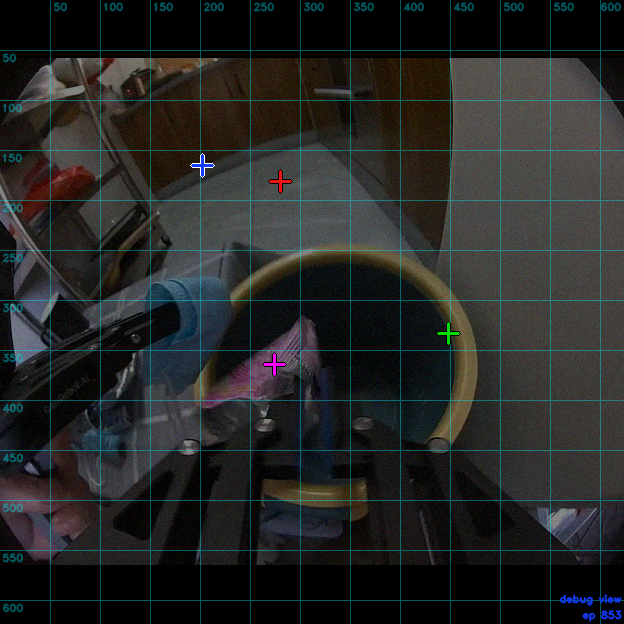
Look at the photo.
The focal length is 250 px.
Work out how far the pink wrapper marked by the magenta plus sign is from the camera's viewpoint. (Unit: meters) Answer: Depth: 0.12 m.
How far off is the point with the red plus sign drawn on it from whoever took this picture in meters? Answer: The depth is 1.05 m.
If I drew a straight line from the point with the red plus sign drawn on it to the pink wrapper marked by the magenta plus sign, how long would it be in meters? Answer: About 1.14 m apart.
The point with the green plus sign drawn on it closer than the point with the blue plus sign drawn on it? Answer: Yep.
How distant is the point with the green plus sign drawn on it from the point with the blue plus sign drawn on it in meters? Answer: Around 1.74 m.
